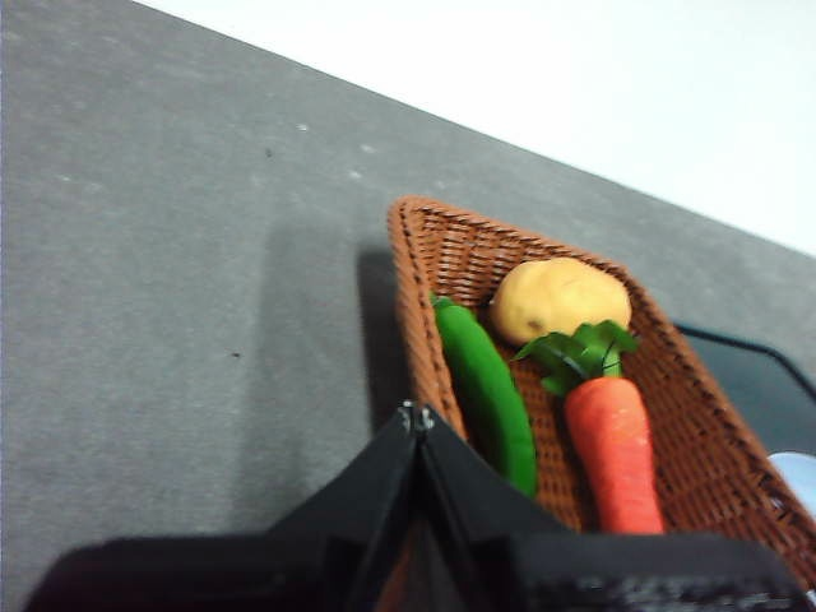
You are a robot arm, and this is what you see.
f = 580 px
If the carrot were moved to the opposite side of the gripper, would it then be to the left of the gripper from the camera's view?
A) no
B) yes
B) yes

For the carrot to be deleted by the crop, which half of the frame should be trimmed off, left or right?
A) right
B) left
A) right

